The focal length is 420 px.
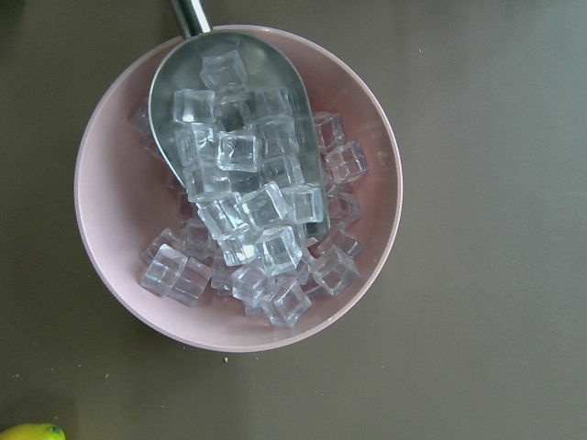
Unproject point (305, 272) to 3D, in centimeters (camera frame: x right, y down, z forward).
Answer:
(0.7, 3.5, 27.8)

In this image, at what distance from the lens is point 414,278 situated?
35.3cm

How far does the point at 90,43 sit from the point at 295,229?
0.822 ft

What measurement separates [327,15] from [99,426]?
1.287 feet

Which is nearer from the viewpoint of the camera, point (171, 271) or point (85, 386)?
point (171, 271)

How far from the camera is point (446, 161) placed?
14.04 inches

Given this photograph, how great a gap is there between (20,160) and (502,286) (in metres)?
0.417

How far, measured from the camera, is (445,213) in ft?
1.165

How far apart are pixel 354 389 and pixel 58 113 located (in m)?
0.338

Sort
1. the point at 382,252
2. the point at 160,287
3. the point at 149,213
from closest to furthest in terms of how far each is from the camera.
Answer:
the point at 382,252 < the point at 160,287 < the point at 149,213

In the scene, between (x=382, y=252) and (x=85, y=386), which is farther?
(x=85, y=386)

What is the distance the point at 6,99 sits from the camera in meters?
0.357

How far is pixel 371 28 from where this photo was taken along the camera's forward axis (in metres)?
0.360

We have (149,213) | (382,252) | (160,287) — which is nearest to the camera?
(382,252)

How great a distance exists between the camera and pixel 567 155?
1.174 ft

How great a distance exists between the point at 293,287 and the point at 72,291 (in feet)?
0.653

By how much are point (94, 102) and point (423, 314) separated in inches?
12.94

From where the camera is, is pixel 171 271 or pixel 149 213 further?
pixel 149 213

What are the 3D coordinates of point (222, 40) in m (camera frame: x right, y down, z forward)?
(-0.043, -0.107, 0.254)

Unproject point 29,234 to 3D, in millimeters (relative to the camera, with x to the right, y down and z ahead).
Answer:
(-221, 13, 353)

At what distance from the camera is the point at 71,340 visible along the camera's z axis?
1.146 ft

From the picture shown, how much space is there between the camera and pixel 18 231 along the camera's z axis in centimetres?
35.3

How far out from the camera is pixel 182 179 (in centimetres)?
27.0
